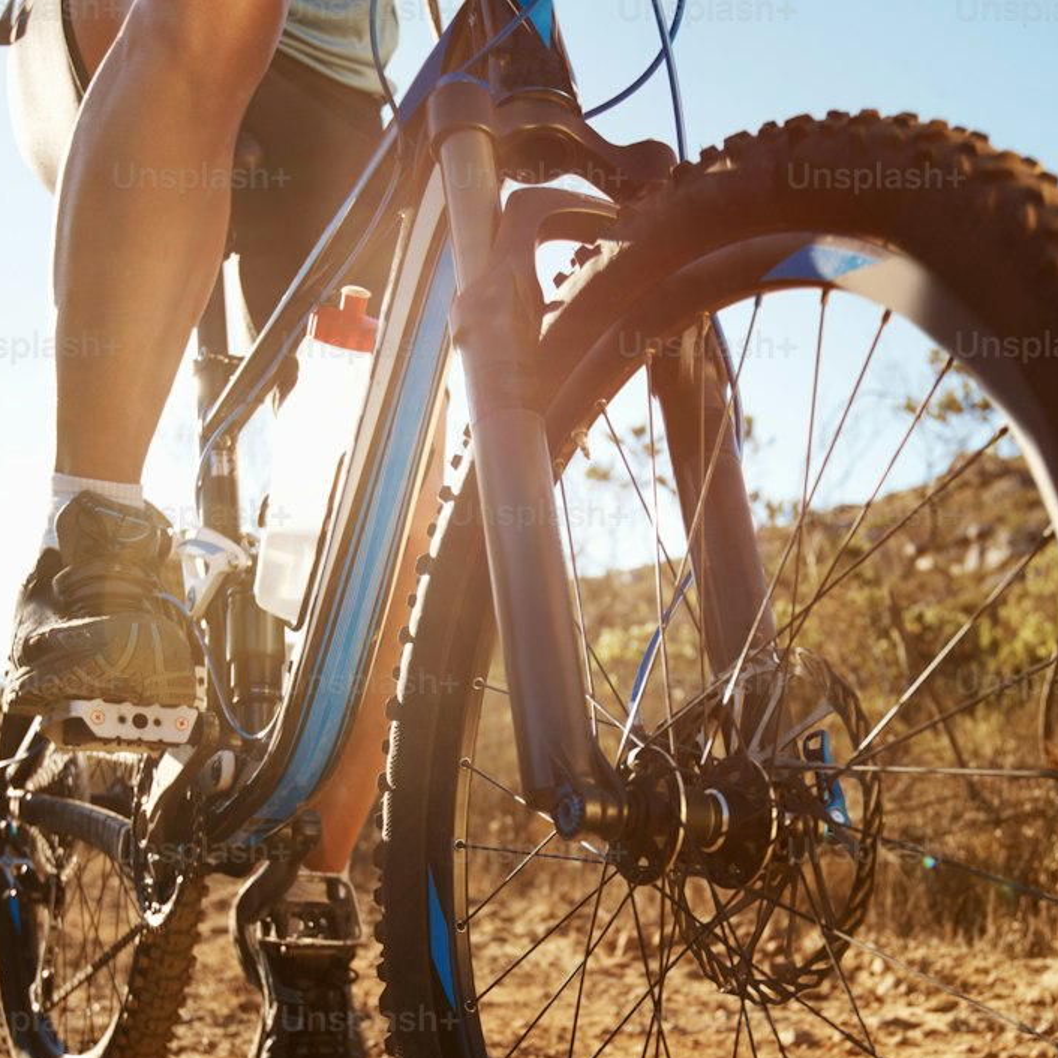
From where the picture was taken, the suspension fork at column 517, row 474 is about 0.801 metres away.
